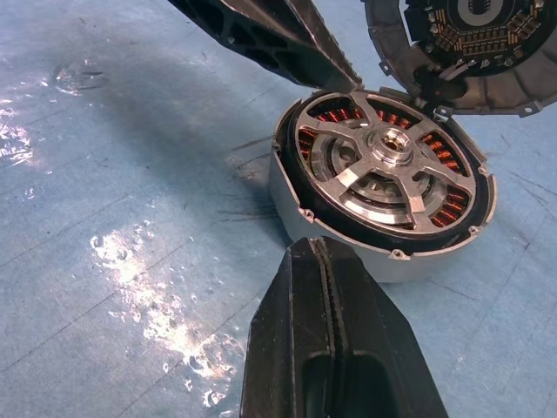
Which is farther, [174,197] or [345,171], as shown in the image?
[174,197]

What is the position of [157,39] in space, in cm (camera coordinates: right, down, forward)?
(-7.7, -11.2, 22.2)

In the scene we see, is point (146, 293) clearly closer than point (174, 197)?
Yes

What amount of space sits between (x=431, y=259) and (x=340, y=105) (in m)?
0.079

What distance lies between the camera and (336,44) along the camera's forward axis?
10.5 cm

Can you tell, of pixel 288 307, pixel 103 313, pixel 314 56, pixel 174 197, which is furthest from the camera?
pixel 174 197

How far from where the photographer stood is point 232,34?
4.22 inches

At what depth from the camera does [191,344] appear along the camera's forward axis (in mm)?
123

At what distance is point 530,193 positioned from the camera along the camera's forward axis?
192 millimetres

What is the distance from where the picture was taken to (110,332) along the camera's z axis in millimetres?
121

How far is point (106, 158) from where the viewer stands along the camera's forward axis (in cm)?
16.3

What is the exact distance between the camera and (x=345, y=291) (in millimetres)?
72

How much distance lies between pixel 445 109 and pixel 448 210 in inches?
1.98

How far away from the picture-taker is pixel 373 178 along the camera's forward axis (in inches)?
5.19

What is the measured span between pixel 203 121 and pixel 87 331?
116 mm

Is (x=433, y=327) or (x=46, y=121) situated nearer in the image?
(x=433, y=327)

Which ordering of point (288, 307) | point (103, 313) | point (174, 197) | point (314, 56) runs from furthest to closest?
point (174, 197)
point (103, 313)
point (314, 56)
point (288, 307)

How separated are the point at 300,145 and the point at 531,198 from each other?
0.466 ft

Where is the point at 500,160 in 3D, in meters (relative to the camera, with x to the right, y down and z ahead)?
(0.136, -0.030, 0.204)

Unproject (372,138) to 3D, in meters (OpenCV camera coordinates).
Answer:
(0.040, -0.030, 0.141)

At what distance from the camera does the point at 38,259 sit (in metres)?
0.131

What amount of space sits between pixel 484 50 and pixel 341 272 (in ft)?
0.371

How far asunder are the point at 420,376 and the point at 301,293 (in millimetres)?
26
